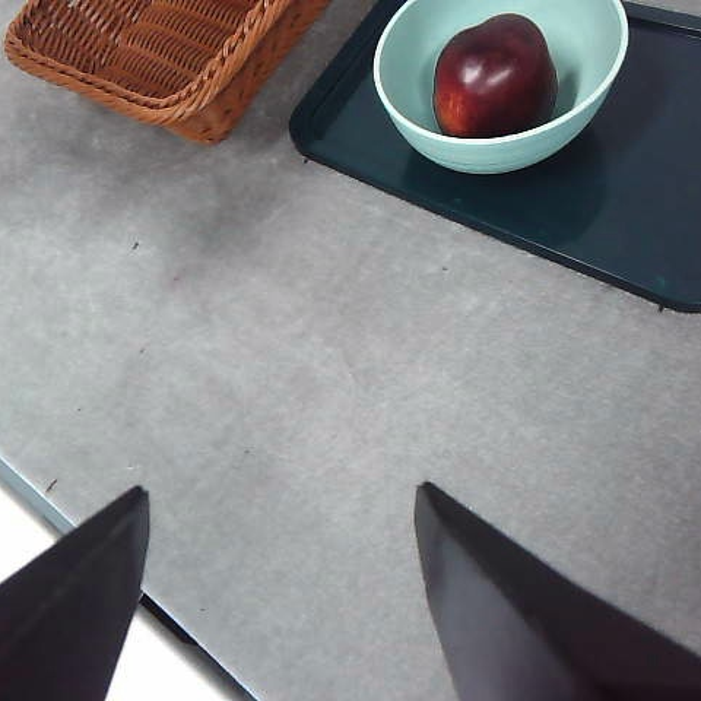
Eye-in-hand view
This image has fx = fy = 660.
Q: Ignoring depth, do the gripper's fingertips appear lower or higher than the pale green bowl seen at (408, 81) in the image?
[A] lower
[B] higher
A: [A] lower
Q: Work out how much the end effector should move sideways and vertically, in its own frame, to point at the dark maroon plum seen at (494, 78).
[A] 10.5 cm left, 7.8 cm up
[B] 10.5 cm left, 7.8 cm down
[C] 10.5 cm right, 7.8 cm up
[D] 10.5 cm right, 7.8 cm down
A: [C] 10.5 cm right, 7.8 cm up
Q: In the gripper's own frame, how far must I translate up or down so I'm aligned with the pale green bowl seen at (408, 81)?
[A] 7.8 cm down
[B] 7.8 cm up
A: [B] 7.8 cm up
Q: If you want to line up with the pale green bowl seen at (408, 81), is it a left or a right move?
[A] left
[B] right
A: [B] right
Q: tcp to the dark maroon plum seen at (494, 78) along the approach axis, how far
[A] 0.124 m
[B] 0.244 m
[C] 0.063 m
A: [B] 0.244 m
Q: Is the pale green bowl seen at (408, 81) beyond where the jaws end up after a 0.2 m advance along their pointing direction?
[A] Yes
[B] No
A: [A] Yes
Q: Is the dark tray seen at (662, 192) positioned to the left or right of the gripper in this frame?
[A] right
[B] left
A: [A] right
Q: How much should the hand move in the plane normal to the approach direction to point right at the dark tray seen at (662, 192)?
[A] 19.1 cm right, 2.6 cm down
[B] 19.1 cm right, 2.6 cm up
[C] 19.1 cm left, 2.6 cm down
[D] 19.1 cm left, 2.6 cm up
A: [B] 19.1 cm right, 2.6 cm up
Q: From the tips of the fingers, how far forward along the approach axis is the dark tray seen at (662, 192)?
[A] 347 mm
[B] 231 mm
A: [B] 231 mm
